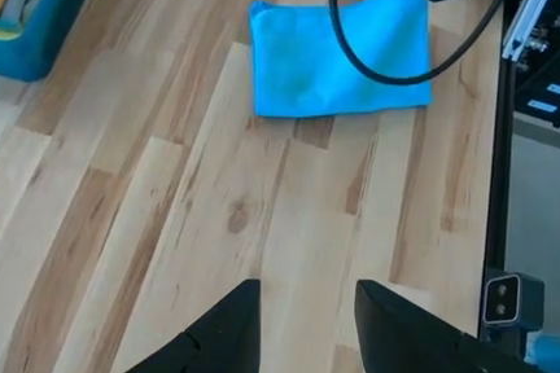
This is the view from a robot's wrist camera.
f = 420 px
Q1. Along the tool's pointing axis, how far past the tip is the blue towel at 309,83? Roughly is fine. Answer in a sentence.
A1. Ignoring sideways offset, the blue towel at 309,83 is ahead of the fingertips along the tool axis by 15 inches.

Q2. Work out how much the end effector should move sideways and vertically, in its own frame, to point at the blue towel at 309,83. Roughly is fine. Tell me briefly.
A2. It's 1 inch to the right and 2 inches up.

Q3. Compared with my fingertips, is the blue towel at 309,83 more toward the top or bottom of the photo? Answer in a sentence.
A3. The blue towel at 309,83 is closer to the top edge than the fingertips.

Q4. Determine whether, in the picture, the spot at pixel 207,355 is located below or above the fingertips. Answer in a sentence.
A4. In the picture, the spot at pixel 207,355 is below the fingertips.

